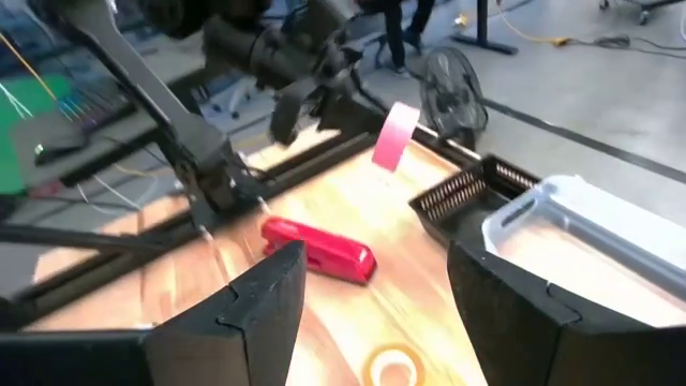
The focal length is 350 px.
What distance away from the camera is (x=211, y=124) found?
54.5cm

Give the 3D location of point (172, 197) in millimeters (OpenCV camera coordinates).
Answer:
(-374, 9, 726)

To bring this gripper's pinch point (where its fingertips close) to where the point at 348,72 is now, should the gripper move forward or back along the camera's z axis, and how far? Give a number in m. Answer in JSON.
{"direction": "forward", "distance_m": 0.229}

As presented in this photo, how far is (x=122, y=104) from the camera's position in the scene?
3.212 feet

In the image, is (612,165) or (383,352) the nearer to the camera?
(383,352)

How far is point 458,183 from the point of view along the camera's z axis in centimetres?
50.7

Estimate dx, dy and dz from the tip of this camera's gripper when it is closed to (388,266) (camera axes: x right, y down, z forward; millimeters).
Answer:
(43, 81, 362)

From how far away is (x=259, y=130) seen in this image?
279.9cm

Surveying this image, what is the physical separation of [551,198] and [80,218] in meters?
2.817

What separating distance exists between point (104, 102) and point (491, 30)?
3555 millimetres

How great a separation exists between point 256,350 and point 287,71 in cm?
29.4

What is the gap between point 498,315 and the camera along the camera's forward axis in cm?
7.7

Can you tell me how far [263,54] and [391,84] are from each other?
283.1 cm

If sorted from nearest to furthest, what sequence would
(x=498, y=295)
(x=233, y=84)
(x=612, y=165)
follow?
1. (x=498, y=295)
2. (x=612, y=165)
3. (x=233, y=84)

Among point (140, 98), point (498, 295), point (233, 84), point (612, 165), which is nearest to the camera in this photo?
point (498, 295)

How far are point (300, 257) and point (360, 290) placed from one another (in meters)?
0.376

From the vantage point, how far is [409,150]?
66.3 cm

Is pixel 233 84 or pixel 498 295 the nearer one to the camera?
pixel 498 295

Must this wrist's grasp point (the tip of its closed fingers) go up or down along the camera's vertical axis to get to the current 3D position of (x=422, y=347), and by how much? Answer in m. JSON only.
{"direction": "down", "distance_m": 0.151}

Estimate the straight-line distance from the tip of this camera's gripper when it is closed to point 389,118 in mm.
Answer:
209

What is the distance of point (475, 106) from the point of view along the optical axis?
1958 mm

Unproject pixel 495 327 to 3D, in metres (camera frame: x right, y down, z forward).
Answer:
(0.033, 0.031, 0.078)

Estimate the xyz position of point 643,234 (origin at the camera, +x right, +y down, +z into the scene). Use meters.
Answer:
(0.315, 0.044, 0.367)

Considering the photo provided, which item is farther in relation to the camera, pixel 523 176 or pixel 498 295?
pixel 523 176

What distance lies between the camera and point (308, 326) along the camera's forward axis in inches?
16.92

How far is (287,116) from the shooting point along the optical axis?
0.270 meters
